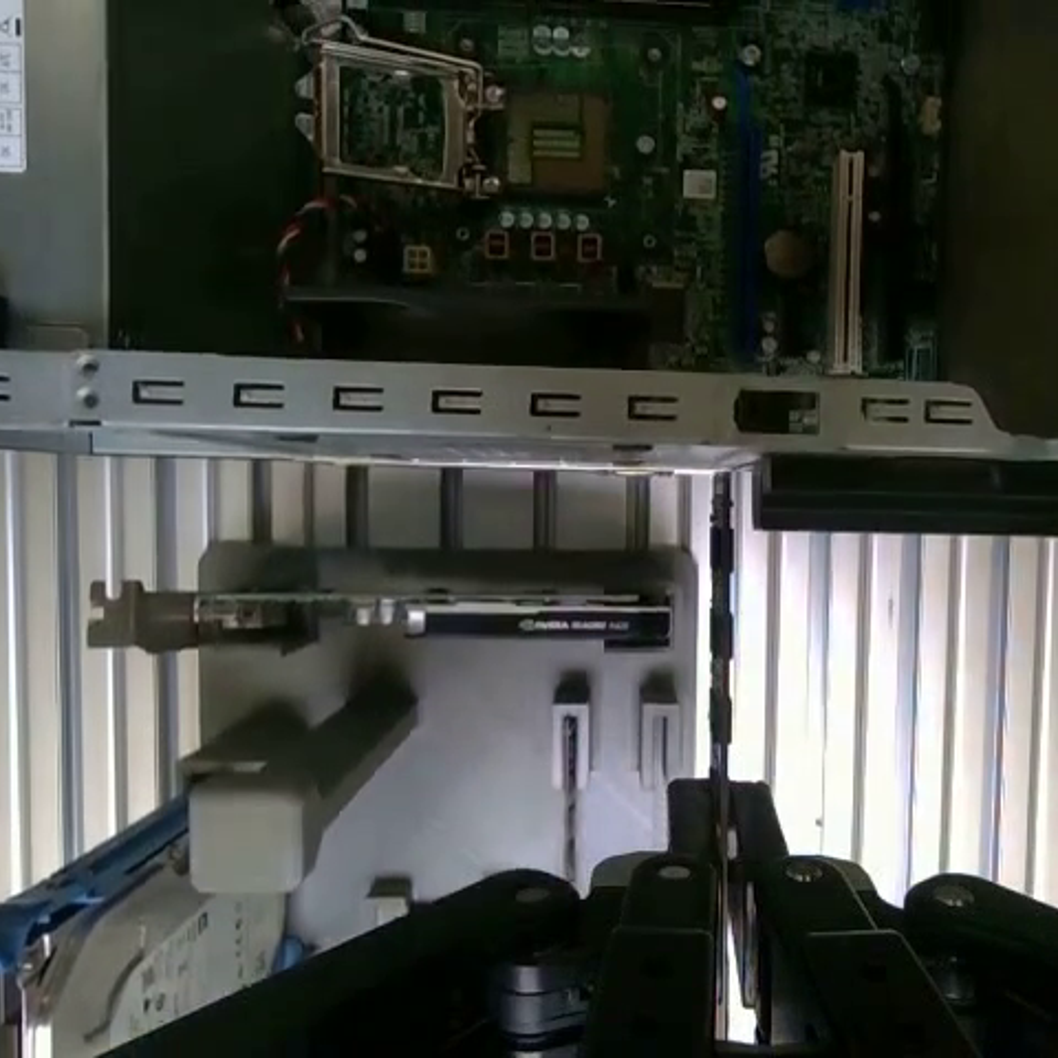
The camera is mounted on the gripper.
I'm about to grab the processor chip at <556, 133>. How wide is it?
3.9 cm.
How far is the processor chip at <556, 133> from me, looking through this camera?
34.7 cm.
